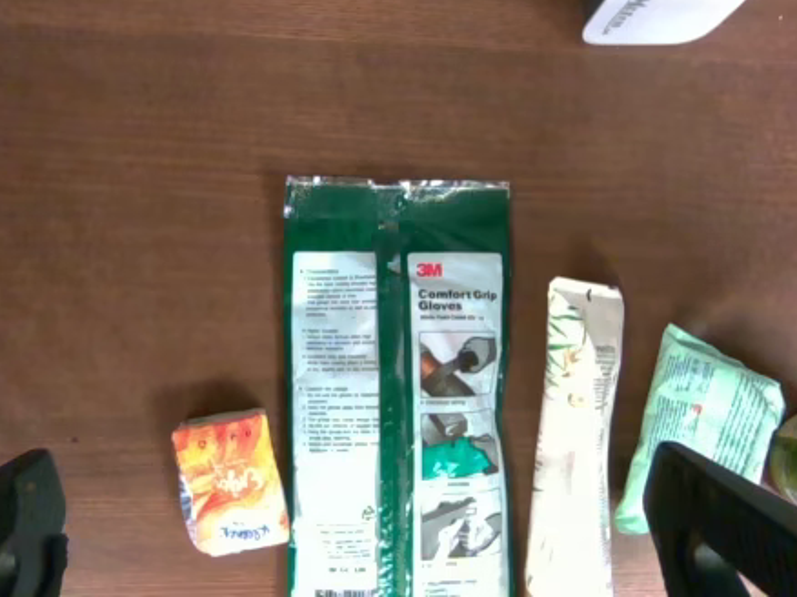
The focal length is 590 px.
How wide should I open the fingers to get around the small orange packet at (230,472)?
55 millimeters
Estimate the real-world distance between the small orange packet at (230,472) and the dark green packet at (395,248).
161 millimeters
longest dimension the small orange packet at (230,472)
77 millimeters
